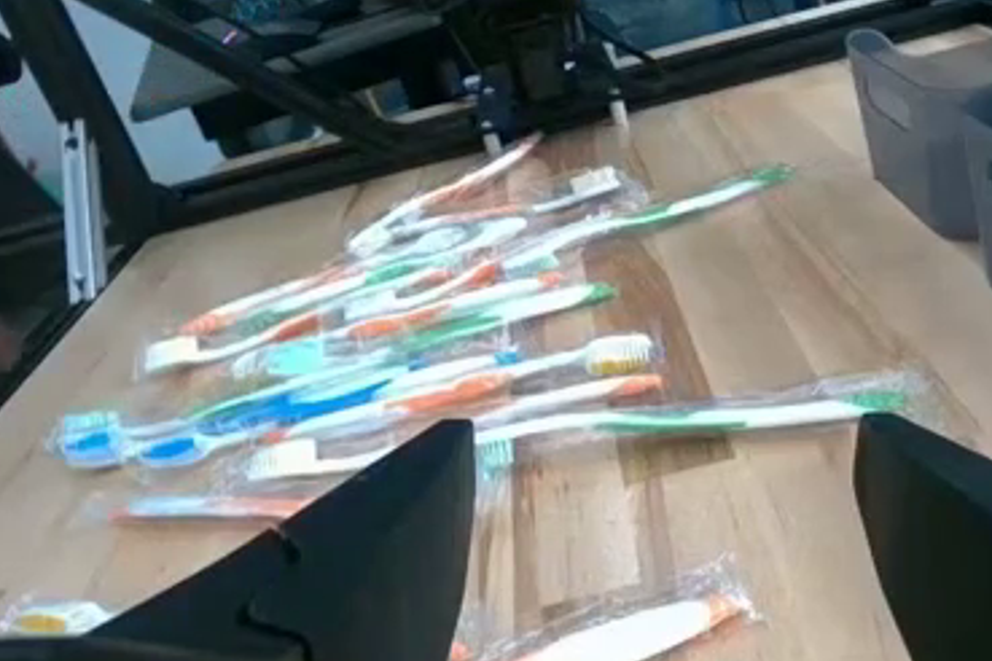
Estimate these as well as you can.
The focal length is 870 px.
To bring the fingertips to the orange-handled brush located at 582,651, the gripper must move 1.3 cm to the left, 13.6 cm down and 11.3 cm forward.
